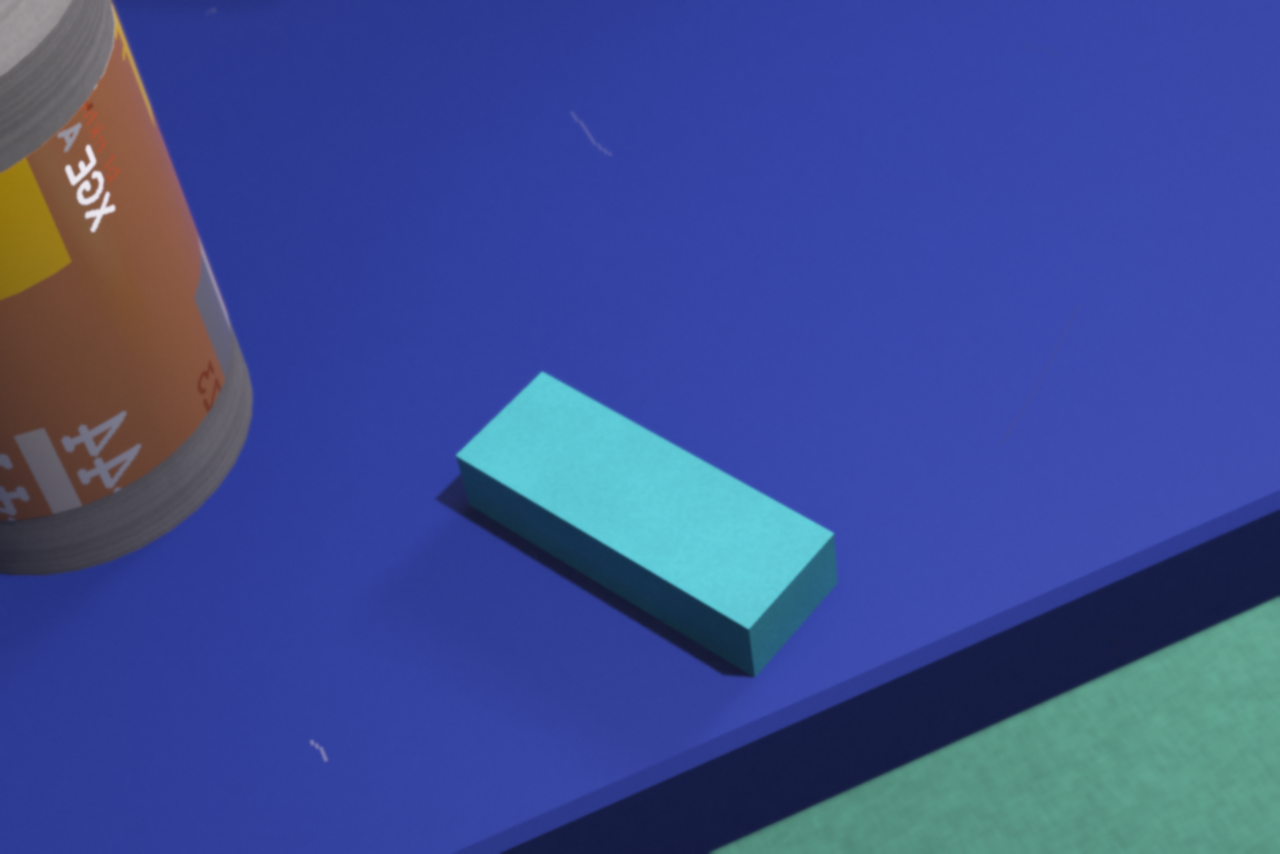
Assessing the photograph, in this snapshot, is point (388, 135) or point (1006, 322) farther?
point (388, 135)

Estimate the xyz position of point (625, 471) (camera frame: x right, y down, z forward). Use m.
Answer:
(-0.002, 0.007, 0.346)

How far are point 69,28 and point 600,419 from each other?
10.3cm

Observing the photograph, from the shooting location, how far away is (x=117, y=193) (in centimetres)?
32.2

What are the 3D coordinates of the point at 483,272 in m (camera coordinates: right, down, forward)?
(-0.028, -0.028, 0.396)

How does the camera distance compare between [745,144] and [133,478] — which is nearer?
[133,478]

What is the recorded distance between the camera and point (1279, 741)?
1.27 metres

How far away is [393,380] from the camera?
0.38 meters

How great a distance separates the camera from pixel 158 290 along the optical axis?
1.110ft

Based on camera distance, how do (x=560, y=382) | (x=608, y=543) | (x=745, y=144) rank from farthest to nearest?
(x=745, y=144)
(x=560, y=382)
(x=608, y=543)

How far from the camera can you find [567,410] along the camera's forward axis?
355 mm

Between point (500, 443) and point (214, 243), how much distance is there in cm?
8.8

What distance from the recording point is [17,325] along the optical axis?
0.32 metres

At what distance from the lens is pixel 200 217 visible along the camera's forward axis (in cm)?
41.3

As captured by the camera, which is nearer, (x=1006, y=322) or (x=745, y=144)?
(x=1006, y=322)

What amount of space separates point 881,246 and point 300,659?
12.6 cm

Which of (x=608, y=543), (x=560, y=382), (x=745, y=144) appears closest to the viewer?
(x=608, y=543)

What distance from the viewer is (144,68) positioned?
44.3 centimetres

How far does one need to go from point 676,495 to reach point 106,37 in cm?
10.9

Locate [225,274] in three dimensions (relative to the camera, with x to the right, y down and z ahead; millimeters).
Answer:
(-76, -28, 403)

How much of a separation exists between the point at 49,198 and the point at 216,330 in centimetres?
5.5

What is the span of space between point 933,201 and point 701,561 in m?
0.10

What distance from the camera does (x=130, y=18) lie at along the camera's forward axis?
0.45 metres
